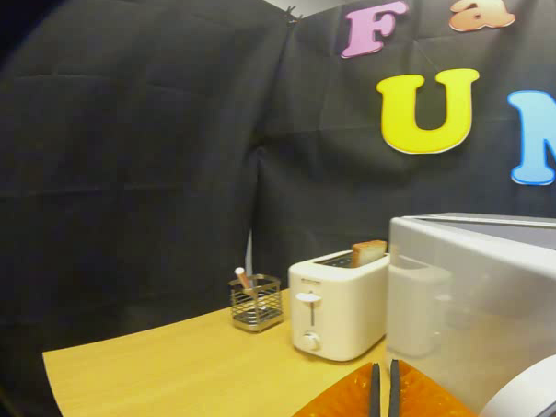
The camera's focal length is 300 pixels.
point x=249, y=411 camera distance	269 millimetres.
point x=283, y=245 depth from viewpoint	981 millimetres.
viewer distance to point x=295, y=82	1039 millimetres.
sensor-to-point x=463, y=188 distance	639 millimetres.
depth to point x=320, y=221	906 millimetres.
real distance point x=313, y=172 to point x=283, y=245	281 millimetres.
